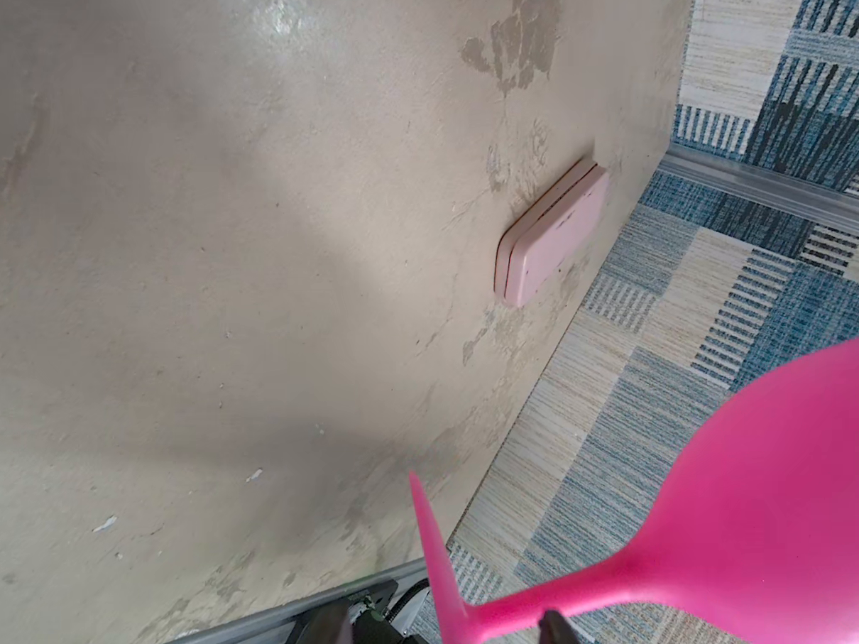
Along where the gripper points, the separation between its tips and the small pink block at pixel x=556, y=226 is 363 millimeters.
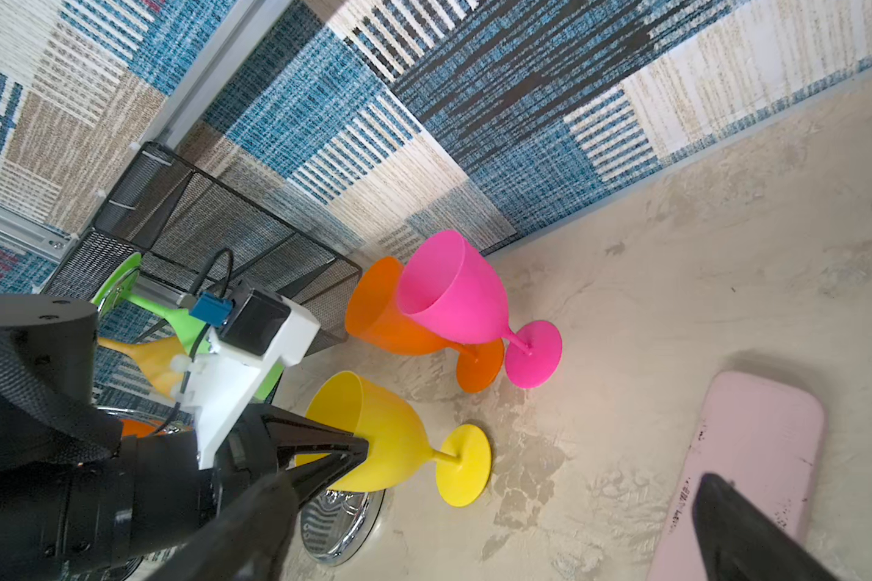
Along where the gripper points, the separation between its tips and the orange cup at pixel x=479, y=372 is 334 millimeters.
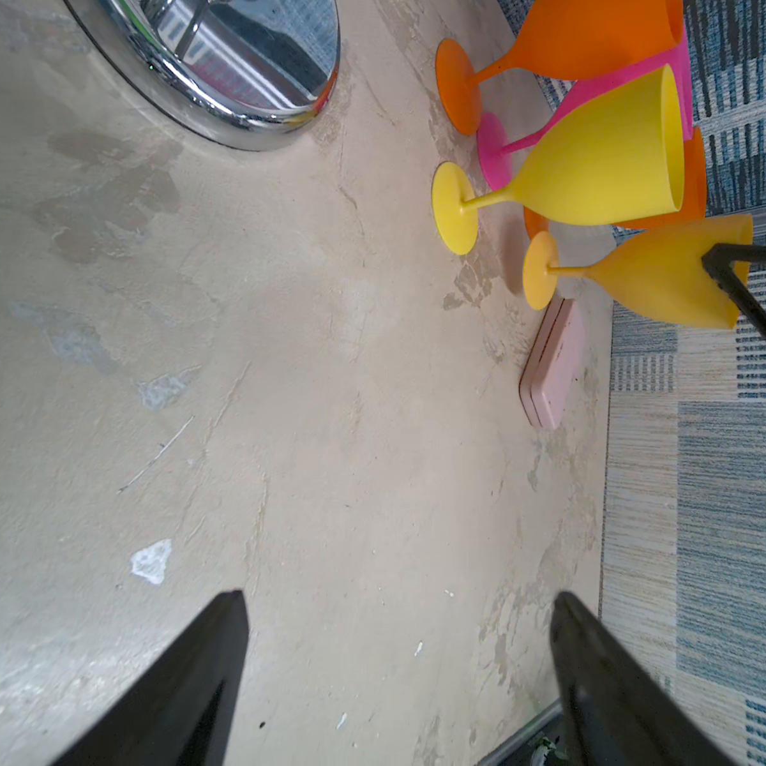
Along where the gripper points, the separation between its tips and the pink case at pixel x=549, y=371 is 362 millimeters.
